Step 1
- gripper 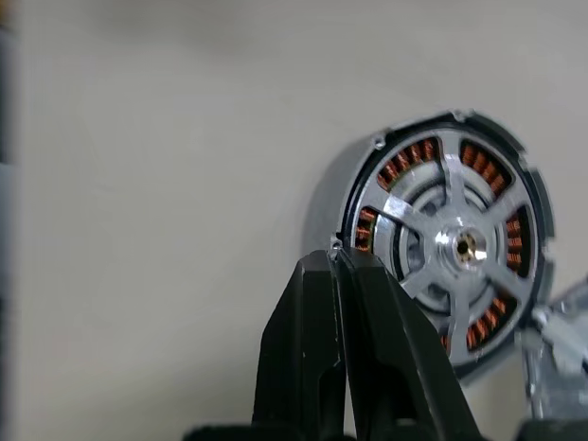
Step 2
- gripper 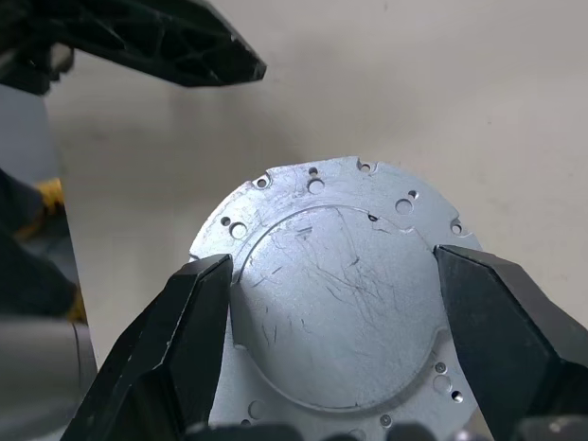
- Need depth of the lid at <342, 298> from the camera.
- 9.7 cm.
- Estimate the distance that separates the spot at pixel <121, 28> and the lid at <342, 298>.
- 10.7 cm.
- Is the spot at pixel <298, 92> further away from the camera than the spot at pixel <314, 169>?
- Yes.
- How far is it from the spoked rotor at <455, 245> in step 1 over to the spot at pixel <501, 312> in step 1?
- 3.5 cm.
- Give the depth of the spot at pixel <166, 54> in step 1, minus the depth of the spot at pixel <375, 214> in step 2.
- 2.0 cm.
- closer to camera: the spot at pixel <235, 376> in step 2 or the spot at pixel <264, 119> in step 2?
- The spot at pixel <235, 376> in step 2.
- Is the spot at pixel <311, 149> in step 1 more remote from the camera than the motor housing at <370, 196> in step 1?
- Yes.
